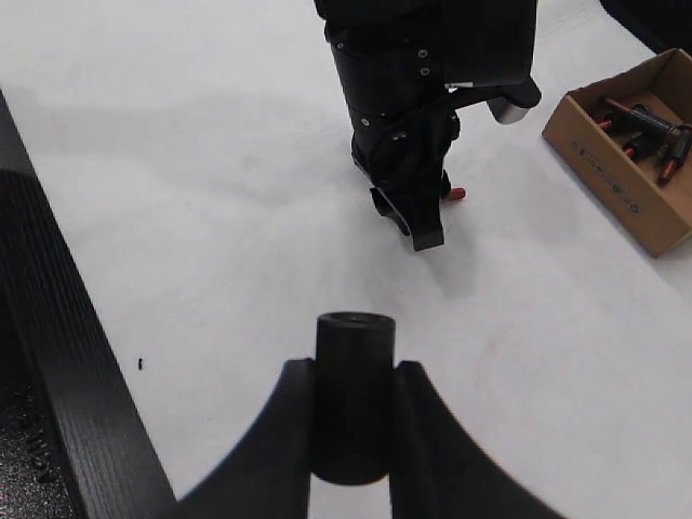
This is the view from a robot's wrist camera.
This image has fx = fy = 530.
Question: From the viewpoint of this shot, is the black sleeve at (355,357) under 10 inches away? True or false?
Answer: True.

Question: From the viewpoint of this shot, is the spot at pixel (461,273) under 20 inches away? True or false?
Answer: True.

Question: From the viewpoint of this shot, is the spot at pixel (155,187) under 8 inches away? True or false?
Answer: False.

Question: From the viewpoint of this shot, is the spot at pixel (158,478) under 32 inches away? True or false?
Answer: True.

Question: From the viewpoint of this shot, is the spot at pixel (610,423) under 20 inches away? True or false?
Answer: True.

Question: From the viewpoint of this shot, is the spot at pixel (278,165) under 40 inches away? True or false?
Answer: True.

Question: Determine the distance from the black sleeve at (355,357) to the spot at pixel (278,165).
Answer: That's roughly 14.7 inches.

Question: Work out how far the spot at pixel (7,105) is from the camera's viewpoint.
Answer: The spot at pixel (7,105) sits about 18.6 inches away.

